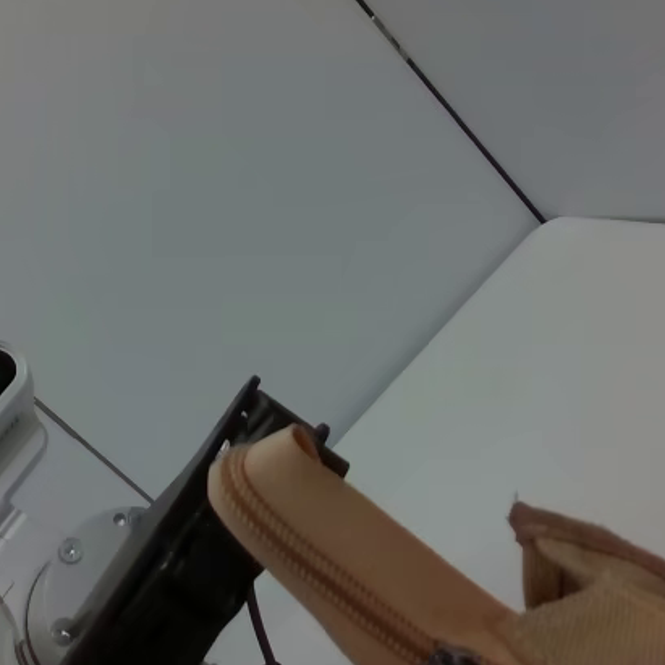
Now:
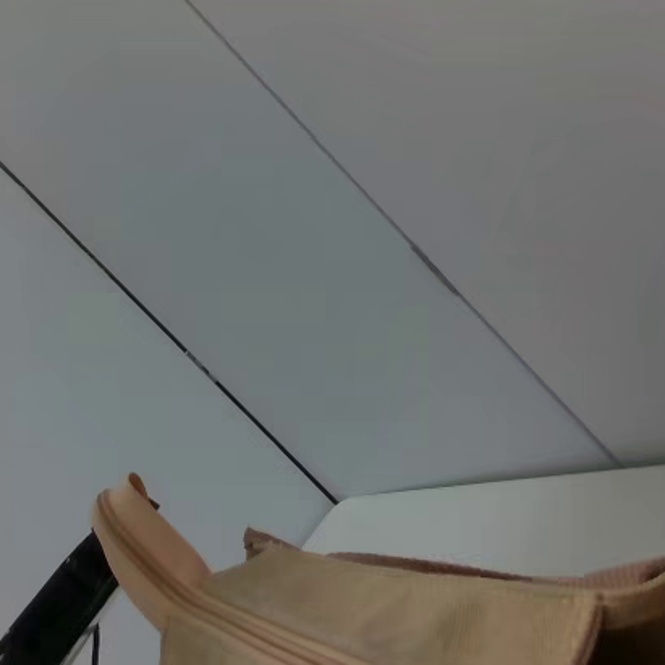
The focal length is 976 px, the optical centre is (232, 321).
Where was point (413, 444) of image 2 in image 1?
out of view
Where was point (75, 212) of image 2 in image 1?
out of view
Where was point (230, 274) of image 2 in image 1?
out of view
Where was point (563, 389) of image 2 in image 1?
out of view
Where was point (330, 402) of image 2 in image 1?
[576, 103]
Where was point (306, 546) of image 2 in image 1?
[501, 271]
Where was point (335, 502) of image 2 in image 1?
[542, 220]
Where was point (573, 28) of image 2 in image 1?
out of view
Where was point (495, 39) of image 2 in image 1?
out of view
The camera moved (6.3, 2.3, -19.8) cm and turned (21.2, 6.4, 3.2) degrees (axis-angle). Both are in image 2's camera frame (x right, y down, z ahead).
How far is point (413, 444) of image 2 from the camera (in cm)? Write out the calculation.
Match in image 1: out of view, so can't triangulate
Depth: about 85.2 cm
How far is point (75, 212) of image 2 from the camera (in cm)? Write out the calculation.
Match in image 1: out of view, so can't triangulate
Depth: about 96.1 cm
